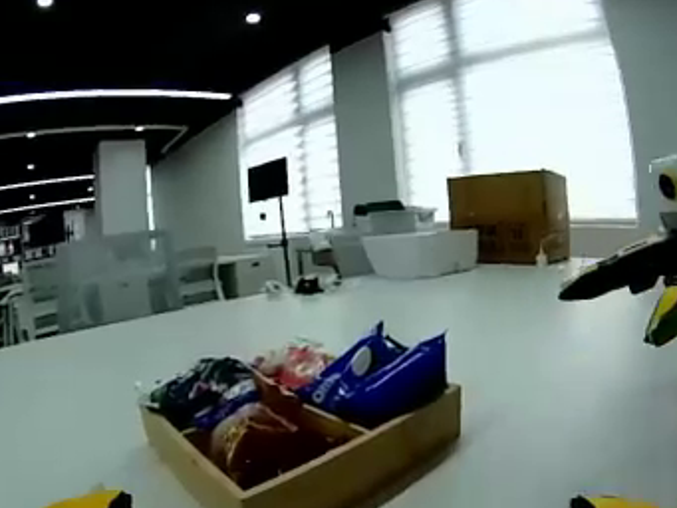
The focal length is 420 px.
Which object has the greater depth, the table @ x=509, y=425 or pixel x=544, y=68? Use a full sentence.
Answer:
When the table @ x=509, y=425 and pixel x=544, y=68 are compared by camera distance, the farther is pixel x=544, y=68.
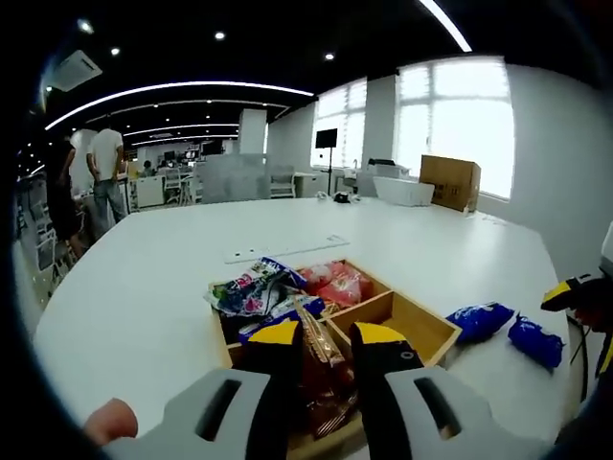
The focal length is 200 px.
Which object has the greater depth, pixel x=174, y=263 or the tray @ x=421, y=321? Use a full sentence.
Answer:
When pixel x=174, y=263 and the tray @ x=421, y=321 are compared by camera distance, the farther is pixel x=174, y=263.
